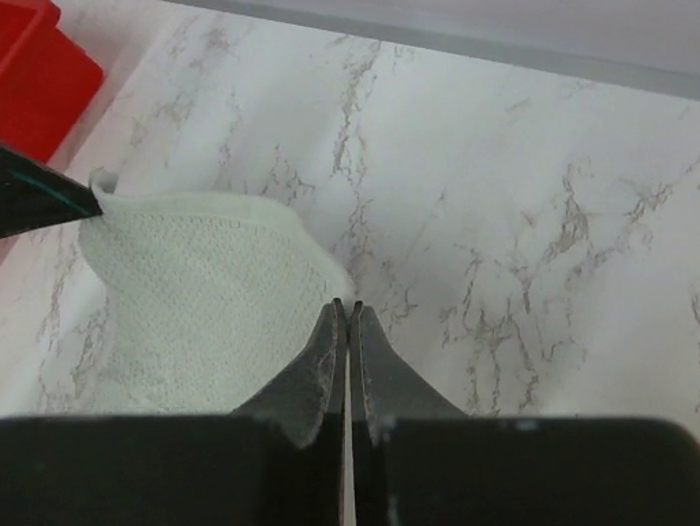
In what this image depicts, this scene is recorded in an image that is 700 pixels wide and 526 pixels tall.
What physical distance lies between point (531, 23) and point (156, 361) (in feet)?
0.964

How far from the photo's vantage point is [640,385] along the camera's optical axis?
0.221 meters

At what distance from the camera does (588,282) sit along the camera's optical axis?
245 mm

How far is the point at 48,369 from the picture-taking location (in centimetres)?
38.0

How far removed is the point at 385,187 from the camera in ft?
1.030

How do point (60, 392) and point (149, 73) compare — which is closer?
point (60, 392)

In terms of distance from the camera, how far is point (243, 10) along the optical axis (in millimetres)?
450

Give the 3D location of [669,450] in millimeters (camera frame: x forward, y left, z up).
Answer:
(33, -20, -12)

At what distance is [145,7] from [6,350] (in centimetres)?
34.3

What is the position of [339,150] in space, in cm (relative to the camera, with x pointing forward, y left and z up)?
(34.0, 0.7, 7.2)

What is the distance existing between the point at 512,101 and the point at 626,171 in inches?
3.03

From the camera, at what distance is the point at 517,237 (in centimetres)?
26.8

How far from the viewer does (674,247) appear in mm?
235

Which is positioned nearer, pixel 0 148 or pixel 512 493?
pixel 512 493

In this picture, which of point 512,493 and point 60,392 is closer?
point 512,493

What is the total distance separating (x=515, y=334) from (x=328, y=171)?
15.6 cm

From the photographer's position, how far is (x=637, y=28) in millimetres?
256
